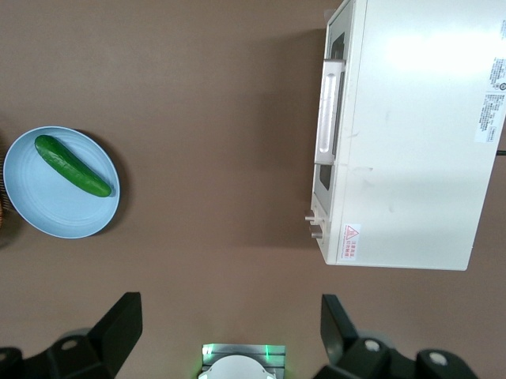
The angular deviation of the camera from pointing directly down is 15 deg.
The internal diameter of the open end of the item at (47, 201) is 21.1 cm.
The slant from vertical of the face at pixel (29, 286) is 90 deg.
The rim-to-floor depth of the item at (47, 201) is 1.7 cm.
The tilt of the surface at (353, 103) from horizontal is 8 deg.
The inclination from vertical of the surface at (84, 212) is 87 deg.
